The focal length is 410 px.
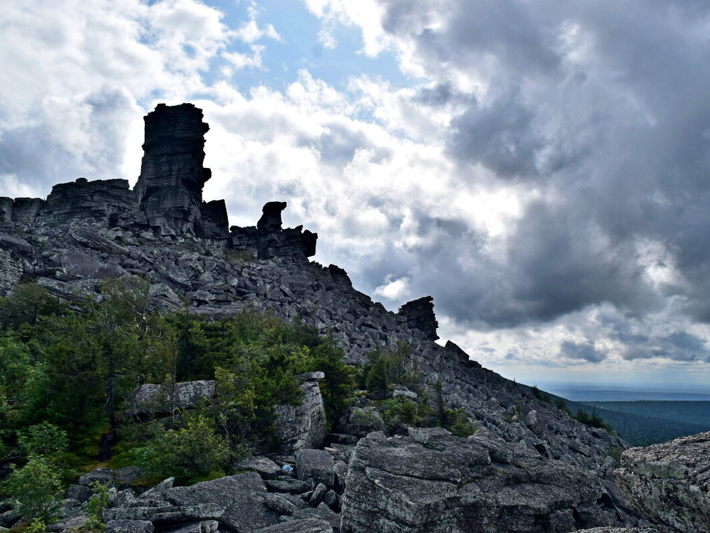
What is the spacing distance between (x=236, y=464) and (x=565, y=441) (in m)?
60.4

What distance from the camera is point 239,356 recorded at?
32.1m

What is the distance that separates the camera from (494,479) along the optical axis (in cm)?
1315

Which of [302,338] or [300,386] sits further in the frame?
[302,338]

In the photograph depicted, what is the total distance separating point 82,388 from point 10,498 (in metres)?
8.24

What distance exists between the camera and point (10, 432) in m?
22.7

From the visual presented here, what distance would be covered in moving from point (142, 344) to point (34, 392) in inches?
251

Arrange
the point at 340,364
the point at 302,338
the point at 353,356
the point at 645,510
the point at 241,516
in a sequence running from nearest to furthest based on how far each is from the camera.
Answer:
the point at 645,510 < the point at 241,516 < the point at 340,364 < the point at 302,338 < the point at 353,356

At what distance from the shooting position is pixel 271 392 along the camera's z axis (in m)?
24.8

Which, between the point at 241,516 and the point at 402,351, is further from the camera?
the point at 402,351

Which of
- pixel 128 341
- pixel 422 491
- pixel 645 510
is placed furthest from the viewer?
pixel 128 341

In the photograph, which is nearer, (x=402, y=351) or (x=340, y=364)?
(x=340, y=364)

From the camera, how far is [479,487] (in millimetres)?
12497

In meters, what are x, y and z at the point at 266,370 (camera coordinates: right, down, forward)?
(-5.79, 6.88, 26.82)

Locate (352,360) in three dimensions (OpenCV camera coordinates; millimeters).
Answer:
(-349, 13953, 60282)

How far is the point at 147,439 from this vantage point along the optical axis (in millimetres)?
22845

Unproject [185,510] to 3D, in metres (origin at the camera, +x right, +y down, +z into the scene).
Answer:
(-5.56, 8.03, 13.50)

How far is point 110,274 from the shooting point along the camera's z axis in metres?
78.7

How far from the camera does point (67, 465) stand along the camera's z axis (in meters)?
20.4

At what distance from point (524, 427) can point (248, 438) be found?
49.9m

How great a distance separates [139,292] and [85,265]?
52405 mm

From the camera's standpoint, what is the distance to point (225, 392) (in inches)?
922

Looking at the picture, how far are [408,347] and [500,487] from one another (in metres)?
56.0
